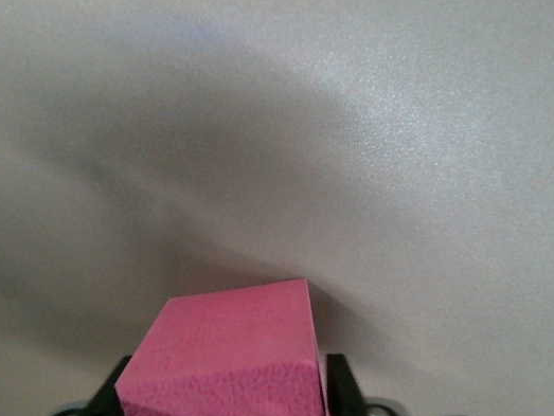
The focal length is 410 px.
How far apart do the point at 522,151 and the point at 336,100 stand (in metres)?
0.070

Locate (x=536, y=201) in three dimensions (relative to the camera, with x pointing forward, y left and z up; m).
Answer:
(0.154, -0.096, 0.002)

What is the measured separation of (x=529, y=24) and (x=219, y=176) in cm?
11.8

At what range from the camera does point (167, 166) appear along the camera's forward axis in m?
0.156

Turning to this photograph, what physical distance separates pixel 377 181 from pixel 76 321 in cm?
13.9

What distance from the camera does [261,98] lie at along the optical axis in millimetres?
150

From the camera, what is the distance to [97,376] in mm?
178

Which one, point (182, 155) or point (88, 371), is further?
point (88, 371)

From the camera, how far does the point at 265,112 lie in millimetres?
151

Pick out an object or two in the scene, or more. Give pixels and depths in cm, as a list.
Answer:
- red block (229, 392): 11.0 cm

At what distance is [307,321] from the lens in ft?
0.426

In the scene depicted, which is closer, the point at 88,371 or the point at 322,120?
the point at 322,120

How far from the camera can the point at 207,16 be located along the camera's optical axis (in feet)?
0.473

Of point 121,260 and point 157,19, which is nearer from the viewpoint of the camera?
point 157,19

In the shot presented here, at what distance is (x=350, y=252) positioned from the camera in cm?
16.1

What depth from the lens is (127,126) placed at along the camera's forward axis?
0.154 meters

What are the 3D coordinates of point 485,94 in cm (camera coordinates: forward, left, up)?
(14.7, -7.3, 4.0)

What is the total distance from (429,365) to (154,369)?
0.115m
